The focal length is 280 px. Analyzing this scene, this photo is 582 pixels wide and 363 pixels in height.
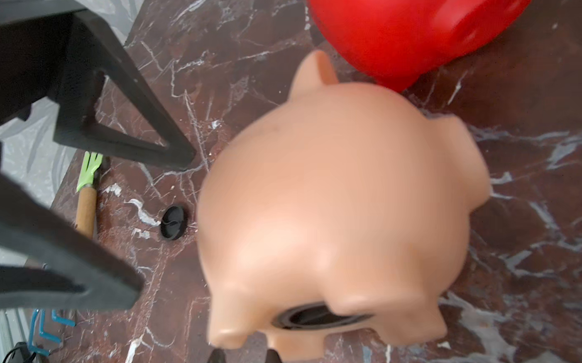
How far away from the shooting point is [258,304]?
92 millimetres

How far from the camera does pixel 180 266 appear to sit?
24.4 cm

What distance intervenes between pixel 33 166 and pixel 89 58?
54.5 centimetres

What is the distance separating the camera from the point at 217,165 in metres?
0.110

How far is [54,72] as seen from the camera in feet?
0.396

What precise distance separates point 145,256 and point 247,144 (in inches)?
9.25

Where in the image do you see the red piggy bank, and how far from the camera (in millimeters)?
[404, 15], 137 millimeters

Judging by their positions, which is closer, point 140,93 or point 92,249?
point 92,249

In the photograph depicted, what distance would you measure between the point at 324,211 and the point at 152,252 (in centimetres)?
24.7

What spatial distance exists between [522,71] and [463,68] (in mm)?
26

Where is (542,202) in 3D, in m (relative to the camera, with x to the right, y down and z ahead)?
(0.113, 0.010, 0.151)

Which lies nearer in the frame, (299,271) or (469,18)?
(299,271)

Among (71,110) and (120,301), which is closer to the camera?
(120,301)

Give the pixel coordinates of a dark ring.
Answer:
[323,317]

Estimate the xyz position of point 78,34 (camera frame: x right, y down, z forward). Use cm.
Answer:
(-9.7, -6.3, 11.7)

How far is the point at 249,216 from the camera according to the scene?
0.090 m

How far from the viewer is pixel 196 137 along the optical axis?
29.9cm

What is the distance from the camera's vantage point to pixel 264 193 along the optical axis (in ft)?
0.300

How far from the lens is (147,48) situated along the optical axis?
45.3cm
